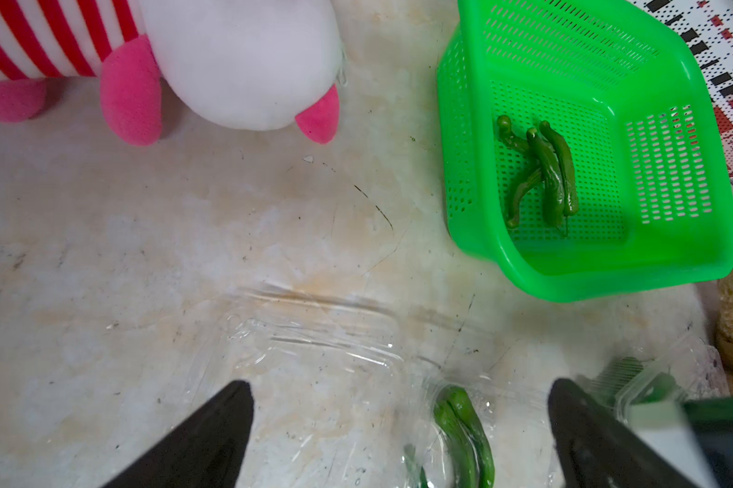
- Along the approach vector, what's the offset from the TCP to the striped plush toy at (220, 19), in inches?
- 4.8 inches in the pointing direction.
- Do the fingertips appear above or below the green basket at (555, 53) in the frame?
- In the frame, the fingertips are below the green basket at (555, 53).
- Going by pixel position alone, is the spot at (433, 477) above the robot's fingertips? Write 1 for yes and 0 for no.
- 0.
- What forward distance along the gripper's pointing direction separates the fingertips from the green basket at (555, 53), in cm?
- Looks like 32.8 centimeters.
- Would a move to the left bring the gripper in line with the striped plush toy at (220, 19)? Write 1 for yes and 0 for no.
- 1
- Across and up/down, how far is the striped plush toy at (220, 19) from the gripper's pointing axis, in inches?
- Shift 3.6 inches to the left and 4.0 inches up.
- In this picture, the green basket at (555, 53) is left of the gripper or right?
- Hmm, right.
